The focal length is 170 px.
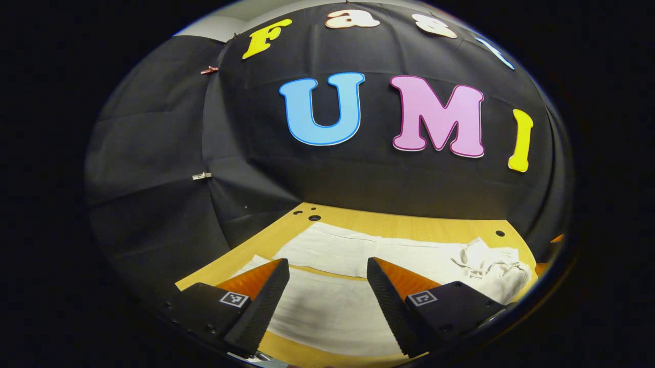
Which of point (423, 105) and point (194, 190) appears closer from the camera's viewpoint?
point (423, 105)

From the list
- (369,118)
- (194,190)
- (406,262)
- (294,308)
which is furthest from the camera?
(194,190)

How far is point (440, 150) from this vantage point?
452mm

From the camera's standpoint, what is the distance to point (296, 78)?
491mm

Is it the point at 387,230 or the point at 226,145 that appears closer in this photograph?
the point at 387,230

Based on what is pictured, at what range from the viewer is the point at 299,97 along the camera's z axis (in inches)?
20.72

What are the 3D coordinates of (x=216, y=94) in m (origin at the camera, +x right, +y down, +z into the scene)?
(-0.600, -0.580, 0.592)

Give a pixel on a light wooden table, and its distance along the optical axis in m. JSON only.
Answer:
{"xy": [409, 228], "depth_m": 0.559}

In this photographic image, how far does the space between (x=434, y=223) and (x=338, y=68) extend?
2.548ft

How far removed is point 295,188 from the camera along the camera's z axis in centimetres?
75.8

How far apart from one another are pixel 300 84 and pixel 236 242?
0.913 meters

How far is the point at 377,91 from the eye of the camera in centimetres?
43.9

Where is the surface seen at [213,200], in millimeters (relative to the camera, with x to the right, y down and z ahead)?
(-580, 69, 686)

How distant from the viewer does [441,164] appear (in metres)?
0.479

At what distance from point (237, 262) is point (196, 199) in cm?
47.6

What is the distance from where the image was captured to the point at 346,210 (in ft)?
2.418

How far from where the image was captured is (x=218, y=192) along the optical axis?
0.695 meters

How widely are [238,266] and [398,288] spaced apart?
1.530ft
